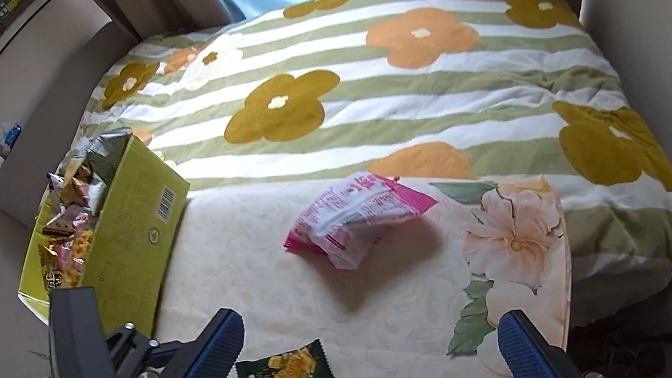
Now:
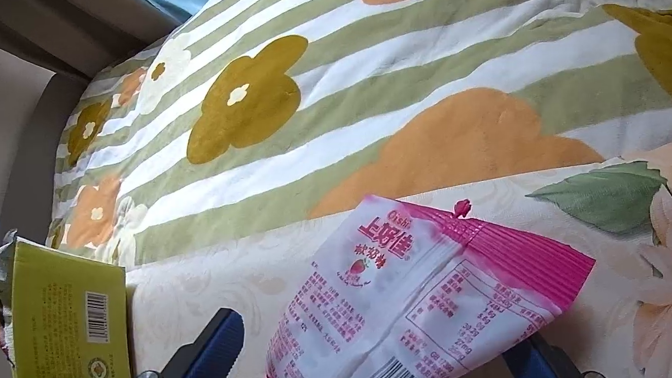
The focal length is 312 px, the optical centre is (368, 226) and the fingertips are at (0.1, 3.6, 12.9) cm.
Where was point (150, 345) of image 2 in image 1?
[197, 232]
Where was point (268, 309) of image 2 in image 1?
[297, 208]
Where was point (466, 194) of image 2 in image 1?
[402, 181]
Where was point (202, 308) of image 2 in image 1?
[252, 210]
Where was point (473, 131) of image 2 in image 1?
[427, 166]
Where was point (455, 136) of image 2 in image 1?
[415, 167]
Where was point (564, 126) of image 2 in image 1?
[484, 173]
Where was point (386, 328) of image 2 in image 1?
[356, 205]
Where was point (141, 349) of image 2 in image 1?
[187, 234]
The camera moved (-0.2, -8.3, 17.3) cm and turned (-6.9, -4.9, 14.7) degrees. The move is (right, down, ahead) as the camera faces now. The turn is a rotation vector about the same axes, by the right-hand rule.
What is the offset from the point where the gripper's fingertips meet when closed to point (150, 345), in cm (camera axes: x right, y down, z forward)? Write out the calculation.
Match in image 1: (197, 232)
Lens distortion: too large to triangulate
Depth by eye ≈ 19.7 cm
Right of the camera ≈ -18.0 cm
Down from the camera ≈ 9.8 cm
From the fingertips = (right, down, depth) - fingertips = (-18.0, 9.8, 19.7) - (0.1, 3.6, 12.9) = (-18.1, 6.2, 6.8) cm
Is that point where the fingertips would close? no
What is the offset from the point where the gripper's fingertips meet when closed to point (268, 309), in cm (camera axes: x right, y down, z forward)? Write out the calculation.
Match in image 1: (297, 208)
Lens distortion: small
Without the rotation = (297, 208) rotated by (6.9, 4.9, -14.7) degrees = (317, 186)
Parallax in y = 186 - 309 = -123 px
Pixels from centre = 186 - 226 = -40 px
Depth = (focal length · move down - pixels from centre · move ahead) / parallax = (312 · (-8.3) - (-40) · 17.3) / (-123) = (-2589.6 - (-692)) / (-123) = -1897.6 / (-123) = 15.4 cm
Right of the camera ≈ -5.3 cm
Down from the camera ≈ 4.4 cm
From the fingertips = (right, down, depth) - fingertips = (-5.3, 4.4, 15.4) - (0.1, 3.6, 12.9) = (-5.4, 0.8, 2.5) cm
Is that point where the fingertips would close? no
